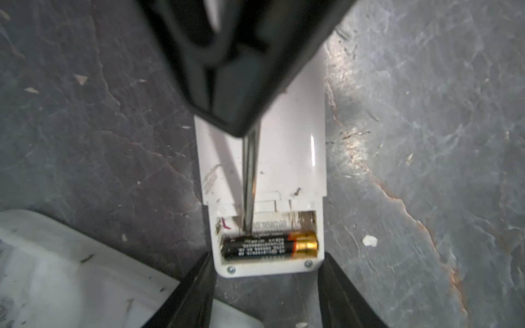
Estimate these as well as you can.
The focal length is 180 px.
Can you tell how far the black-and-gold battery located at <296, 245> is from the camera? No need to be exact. Its depth is about 0.08 m.
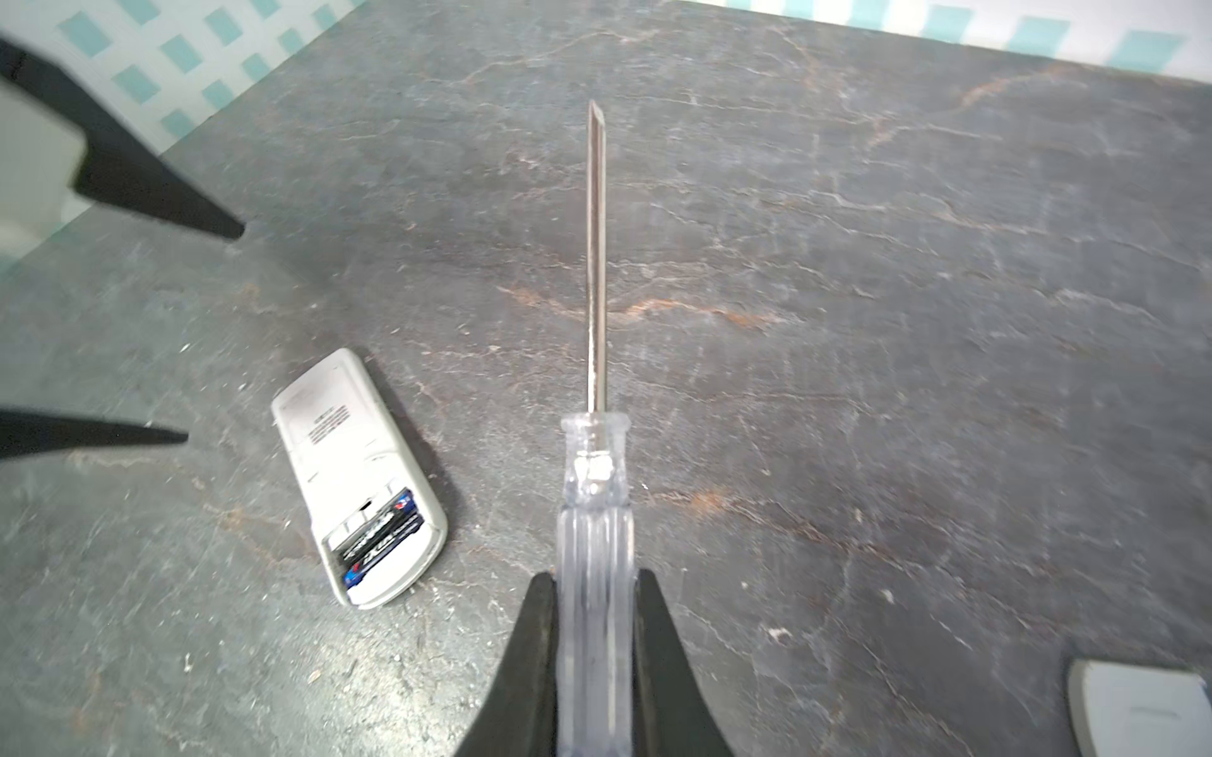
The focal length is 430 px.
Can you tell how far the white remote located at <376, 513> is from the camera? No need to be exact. Its depth is about 0.22 m.
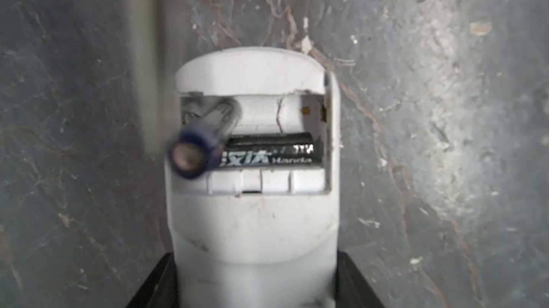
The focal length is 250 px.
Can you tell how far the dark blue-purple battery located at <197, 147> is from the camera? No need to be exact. Its depth is about 0.08 m.
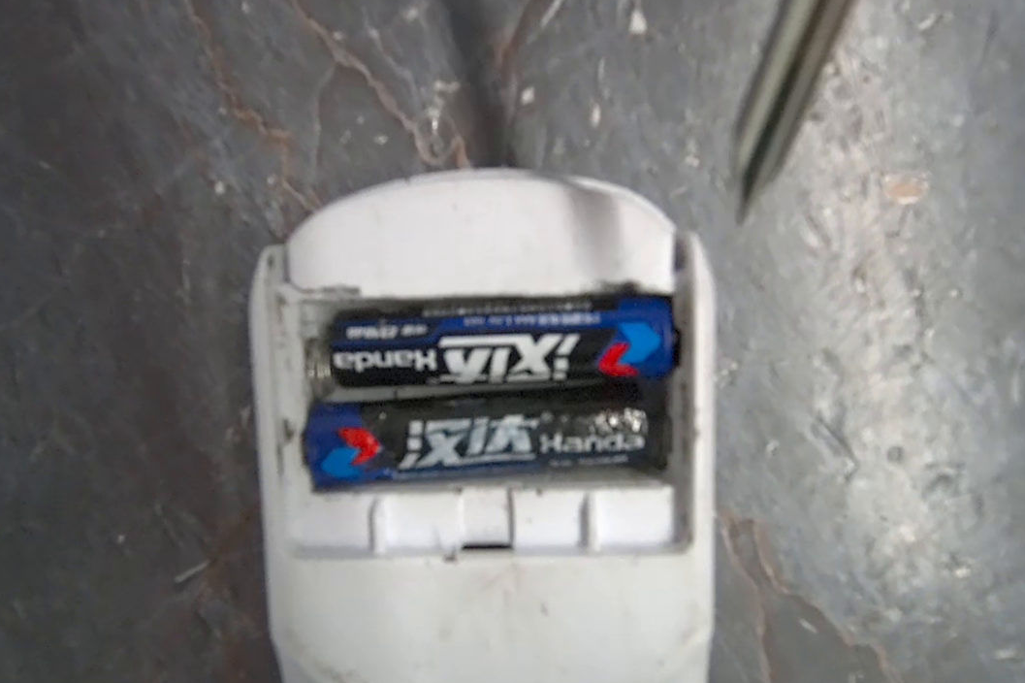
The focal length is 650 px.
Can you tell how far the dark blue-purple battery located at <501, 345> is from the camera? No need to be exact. Its depth is about 0.07 m.
